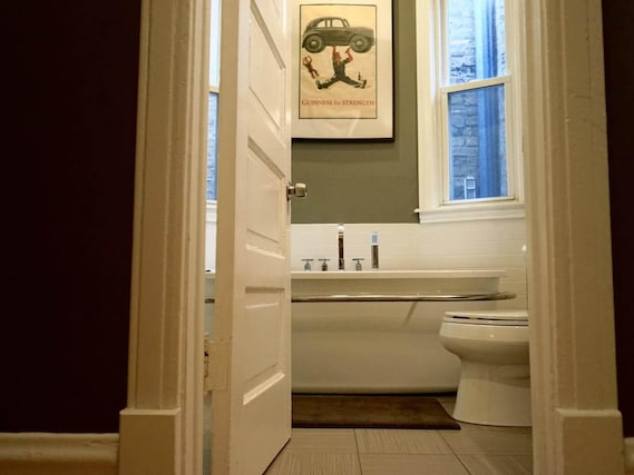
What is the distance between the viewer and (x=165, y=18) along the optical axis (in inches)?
42.0

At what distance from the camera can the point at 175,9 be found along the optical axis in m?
1.07

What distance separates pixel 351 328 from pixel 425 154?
4.32ft

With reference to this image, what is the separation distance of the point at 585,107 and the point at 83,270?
114 centimetres

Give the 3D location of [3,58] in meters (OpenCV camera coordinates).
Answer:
(-0.71, -0.41, 1.11)

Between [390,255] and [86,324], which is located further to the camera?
[390,255]

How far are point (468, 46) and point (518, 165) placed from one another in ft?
2.95

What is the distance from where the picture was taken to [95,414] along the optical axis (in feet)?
3.40

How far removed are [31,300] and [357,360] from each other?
175 centimetres

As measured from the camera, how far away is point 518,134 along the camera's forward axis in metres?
3.01

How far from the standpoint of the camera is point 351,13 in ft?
10.9

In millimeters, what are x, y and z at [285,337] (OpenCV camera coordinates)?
(-109, 351, 1712)

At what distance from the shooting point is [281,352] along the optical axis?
168cm

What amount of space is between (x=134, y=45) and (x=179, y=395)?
2.52 feet

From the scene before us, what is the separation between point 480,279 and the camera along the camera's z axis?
2522mm

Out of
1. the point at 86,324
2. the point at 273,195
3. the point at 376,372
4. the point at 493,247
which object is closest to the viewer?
the point at 86,324

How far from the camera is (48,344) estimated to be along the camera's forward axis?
3.44 feet

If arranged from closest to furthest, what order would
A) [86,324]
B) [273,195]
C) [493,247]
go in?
[86,324], [273,195], [493,247]

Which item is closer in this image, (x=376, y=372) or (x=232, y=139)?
(x=232, y=139)

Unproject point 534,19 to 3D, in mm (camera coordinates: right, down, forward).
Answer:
(498, -500, 1119)

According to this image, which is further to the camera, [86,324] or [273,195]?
[273,195]

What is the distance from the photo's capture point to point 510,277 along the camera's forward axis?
2902mm

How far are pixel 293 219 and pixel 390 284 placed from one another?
92cm
